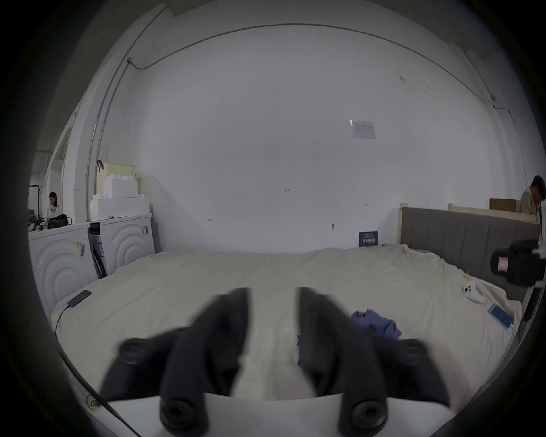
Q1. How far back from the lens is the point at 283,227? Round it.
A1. 122 cm

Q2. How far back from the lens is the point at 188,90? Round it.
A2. 118 cm

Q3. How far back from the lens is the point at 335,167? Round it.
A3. 114 cm

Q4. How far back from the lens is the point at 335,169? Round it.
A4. 114 cm

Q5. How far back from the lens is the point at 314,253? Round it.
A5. 110 cm

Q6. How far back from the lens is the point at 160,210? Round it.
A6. 133 cm

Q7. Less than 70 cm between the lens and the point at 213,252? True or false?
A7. False

